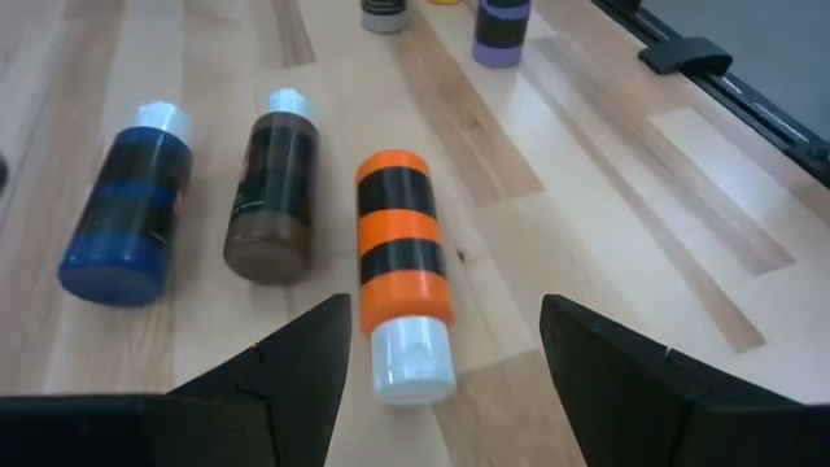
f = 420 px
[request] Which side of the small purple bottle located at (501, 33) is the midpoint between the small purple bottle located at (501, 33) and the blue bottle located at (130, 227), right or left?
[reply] left
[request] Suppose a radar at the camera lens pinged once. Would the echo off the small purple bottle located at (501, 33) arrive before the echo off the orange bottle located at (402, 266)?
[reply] no
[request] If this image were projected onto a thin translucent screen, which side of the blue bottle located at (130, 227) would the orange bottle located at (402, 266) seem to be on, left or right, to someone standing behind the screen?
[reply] left
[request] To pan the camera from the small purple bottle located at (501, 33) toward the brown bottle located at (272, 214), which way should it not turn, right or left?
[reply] right
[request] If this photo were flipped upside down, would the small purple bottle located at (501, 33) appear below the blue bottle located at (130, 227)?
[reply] yes
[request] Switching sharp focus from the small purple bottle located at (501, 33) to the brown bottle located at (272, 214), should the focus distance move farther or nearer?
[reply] nearer
